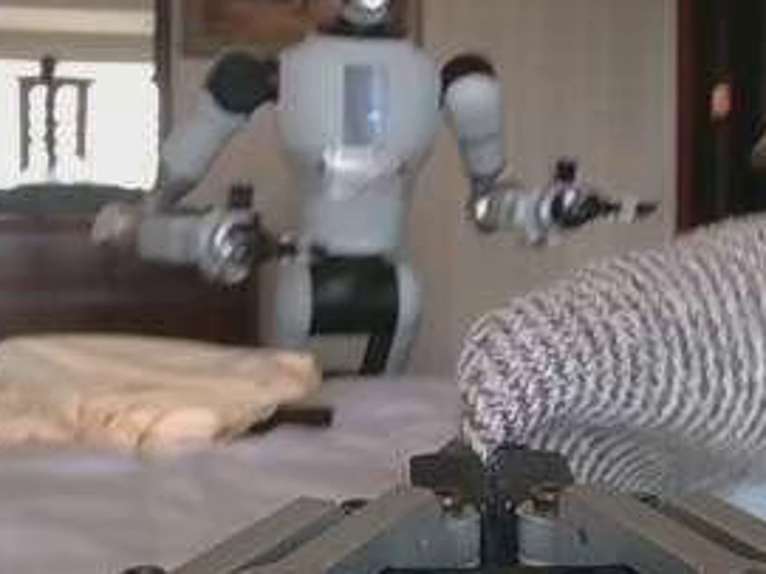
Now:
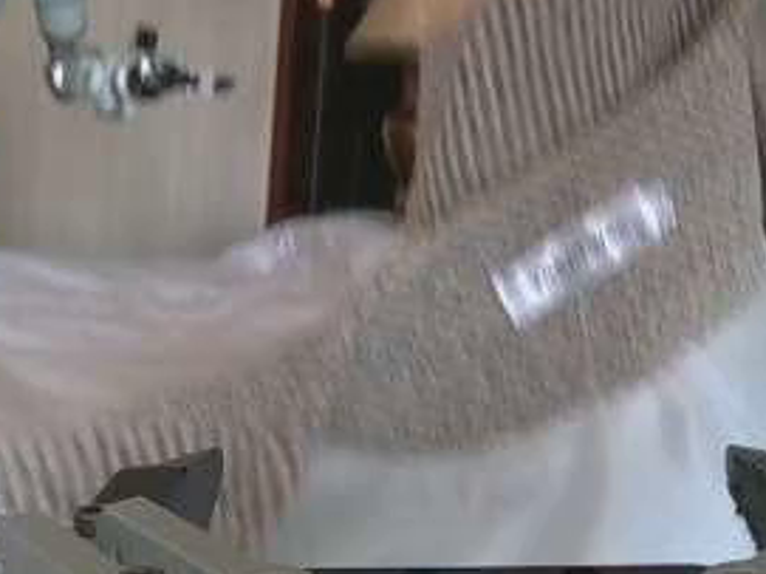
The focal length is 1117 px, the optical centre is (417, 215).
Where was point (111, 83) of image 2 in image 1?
[535, 214]
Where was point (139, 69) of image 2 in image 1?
[563, 199]
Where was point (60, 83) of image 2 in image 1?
[484, 217]
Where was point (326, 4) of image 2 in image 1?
[721, 118]
